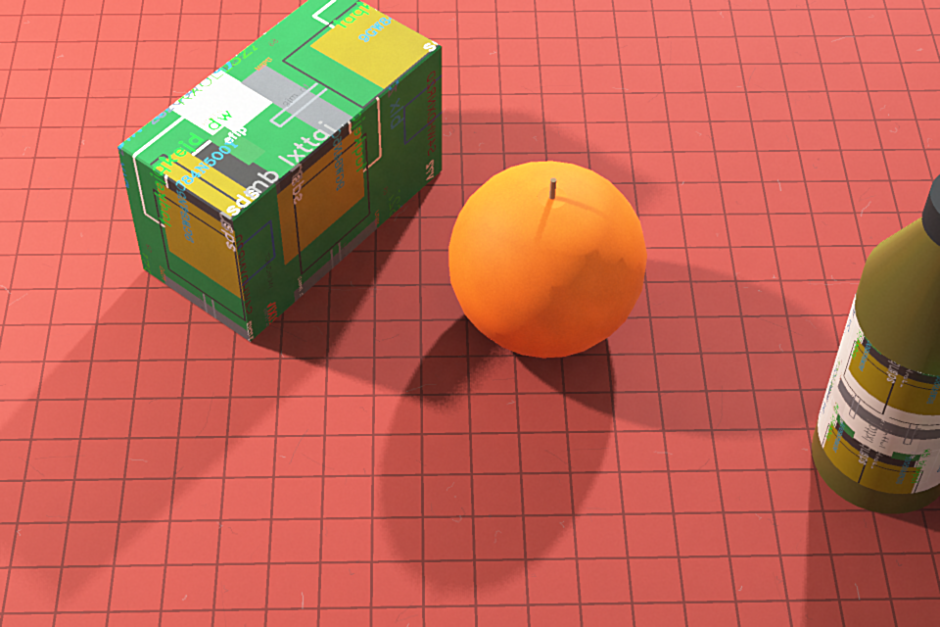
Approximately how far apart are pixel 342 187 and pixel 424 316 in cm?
6.7

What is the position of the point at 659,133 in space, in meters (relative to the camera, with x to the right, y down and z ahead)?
(0.091, -0.086, 0.809)

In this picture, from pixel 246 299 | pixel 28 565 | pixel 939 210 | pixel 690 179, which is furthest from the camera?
pixel 690 179

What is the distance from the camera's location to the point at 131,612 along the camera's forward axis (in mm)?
644

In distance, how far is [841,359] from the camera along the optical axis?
643mm

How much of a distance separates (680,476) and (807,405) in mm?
67

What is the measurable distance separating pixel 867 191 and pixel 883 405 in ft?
0.612

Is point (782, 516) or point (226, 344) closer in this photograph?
point (782, 516)

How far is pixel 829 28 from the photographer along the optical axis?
857mm

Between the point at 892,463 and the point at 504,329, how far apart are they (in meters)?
0.161

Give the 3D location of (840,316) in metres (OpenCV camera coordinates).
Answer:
(0.163, 0.002, 0.740)

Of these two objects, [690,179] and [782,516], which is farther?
[690,179]

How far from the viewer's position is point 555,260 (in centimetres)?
66.7

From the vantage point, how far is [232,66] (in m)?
0.719

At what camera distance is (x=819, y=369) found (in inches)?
28.41

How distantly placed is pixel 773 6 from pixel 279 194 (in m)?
0.317

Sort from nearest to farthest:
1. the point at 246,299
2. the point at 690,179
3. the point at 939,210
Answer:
the point at 939,210, the point at 246,299, the point at 690,179

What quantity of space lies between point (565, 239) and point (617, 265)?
2.5 cm

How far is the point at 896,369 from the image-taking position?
2.001 feet

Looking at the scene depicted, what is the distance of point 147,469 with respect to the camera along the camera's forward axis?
2.248 feet

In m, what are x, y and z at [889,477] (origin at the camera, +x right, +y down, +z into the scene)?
(0.163, 0.064, 0.657)

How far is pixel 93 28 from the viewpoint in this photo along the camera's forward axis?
2.789 ft
